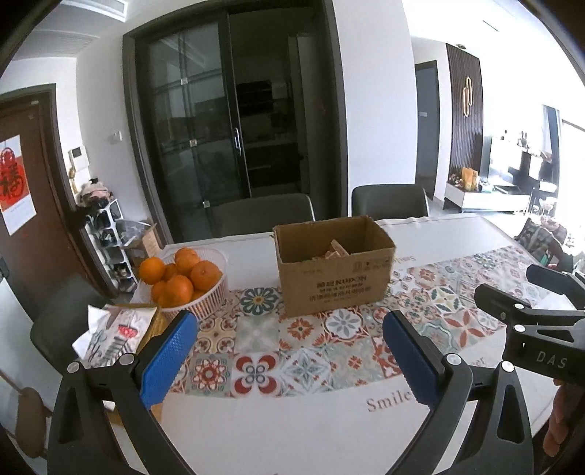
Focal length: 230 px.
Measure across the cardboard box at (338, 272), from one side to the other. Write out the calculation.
Physical size ≈ 20.4 cm
Edge pixels: (332, 219), (343, 307)
Apparent size = √((343 − 332)² + (307 − 219)²) = 89 px
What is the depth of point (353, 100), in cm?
123.6
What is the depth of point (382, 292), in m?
0.47
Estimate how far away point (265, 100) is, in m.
1.46
